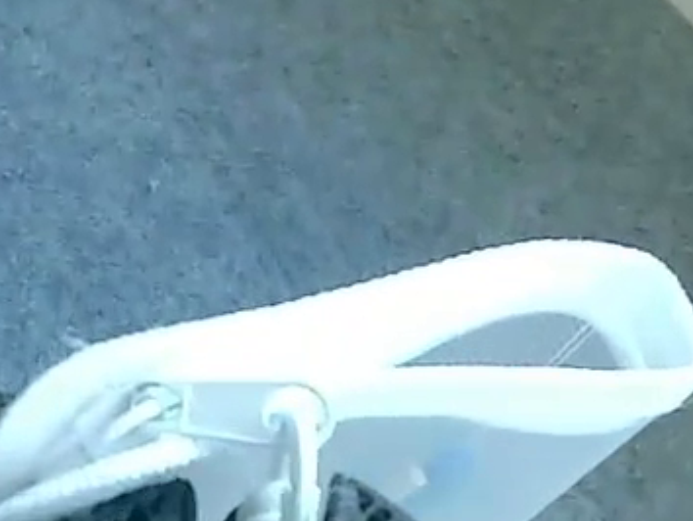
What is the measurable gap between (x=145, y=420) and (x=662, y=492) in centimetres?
31.5

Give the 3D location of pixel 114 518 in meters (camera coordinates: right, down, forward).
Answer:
(-0.030, 0.033, 0.109)

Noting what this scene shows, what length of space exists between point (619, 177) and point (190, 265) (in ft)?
0.803

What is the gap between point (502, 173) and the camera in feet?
1.597

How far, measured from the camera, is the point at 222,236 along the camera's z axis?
420mm

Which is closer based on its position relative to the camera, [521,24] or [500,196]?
[500,196]

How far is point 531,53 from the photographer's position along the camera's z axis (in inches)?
21.68

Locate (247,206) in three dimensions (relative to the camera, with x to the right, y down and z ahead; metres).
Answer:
(-0.049, -0.026, 0.434)

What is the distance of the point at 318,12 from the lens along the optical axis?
532 millimetres

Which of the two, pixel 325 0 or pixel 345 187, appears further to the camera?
pixel 325 0

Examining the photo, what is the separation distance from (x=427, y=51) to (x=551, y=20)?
0.301 ft

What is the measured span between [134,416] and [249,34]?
41.6 centimetres

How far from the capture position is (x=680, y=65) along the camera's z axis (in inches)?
22.53

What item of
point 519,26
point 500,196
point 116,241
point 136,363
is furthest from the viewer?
point 519,26

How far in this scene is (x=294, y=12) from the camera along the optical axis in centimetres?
52.8

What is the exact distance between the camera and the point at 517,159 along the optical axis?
495 mm

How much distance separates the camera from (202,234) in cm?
41.8
